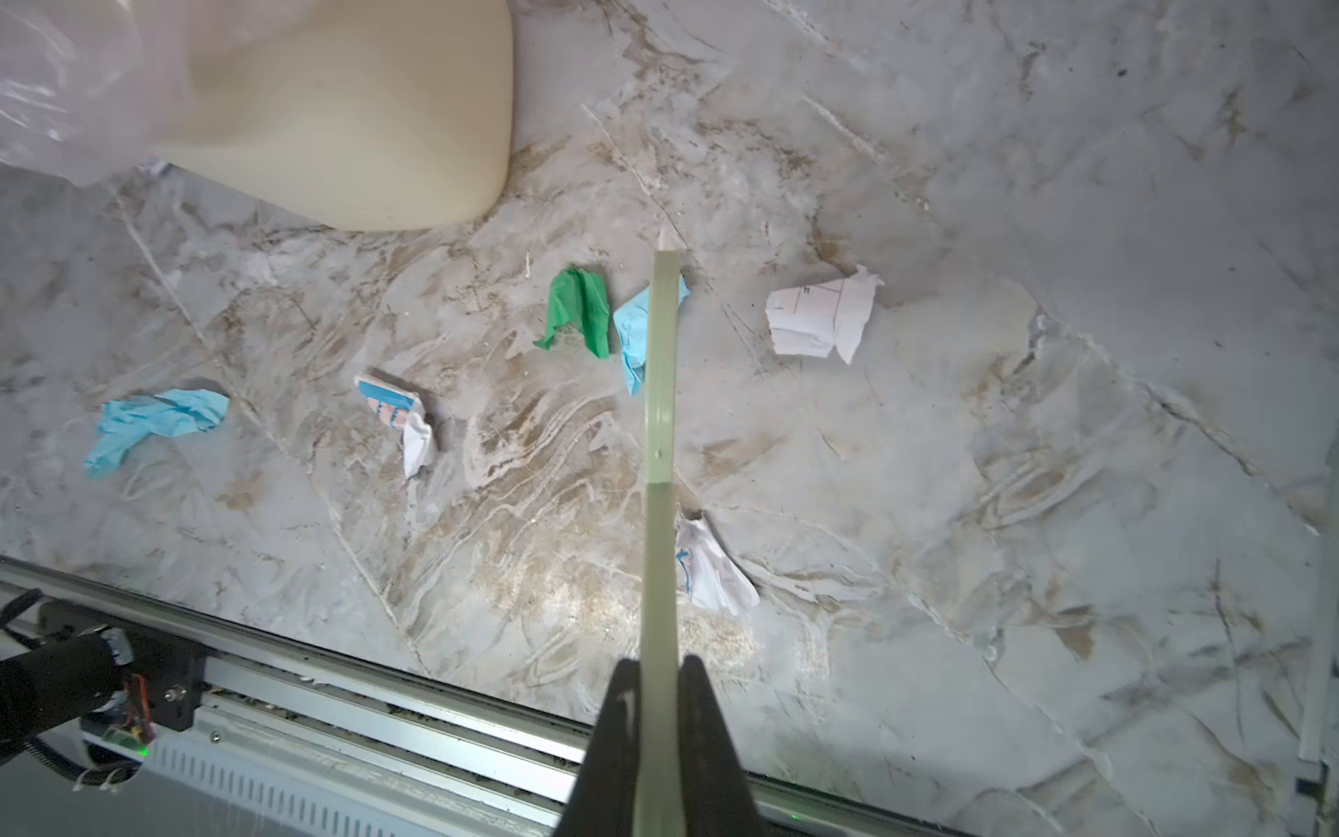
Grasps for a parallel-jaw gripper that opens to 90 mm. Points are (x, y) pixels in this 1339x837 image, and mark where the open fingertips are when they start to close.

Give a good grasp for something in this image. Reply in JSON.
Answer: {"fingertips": [[382, 432], [436, 393]]}

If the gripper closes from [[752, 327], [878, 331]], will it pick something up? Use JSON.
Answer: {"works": true}

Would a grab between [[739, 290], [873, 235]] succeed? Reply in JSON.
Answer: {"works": false, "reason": "misses"}

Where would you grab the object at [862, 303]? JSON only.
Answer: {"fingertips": [[757, 342], [895, 293]]}

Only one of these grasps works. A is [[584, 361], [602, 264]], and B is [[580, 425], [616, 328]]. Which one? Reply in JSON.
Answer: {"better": "A", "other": "slips"}

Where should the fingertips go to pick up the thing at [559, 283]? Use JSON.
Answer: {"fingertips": [[565, 359], [596, 259]]}

